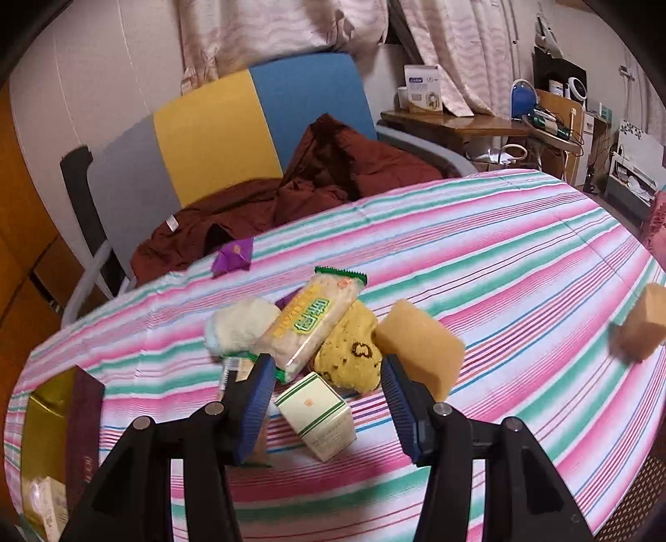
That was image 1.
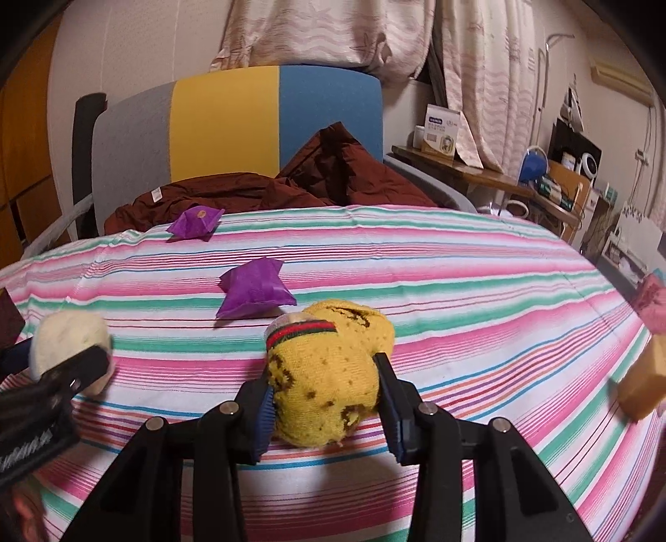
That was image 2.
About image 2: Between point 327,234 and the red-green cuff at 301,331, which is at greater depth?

point 327,234

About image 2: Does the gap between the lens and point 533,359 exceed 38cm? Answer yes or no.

no

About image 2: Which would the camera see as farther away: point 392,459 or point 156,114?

point 156,114

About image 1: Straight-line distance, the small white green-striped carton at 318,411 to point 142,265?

84.1cm

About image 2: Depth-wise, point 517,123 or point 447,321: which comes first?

point 447,321

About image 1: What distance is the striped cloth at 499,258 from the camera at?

26.8cm

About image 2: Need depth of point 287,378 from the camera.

8.8cm

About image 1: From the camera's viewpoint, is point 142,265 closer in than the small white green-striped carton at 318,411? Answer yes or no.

no

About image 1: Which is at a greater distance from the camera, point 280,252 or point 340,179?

point 340,179

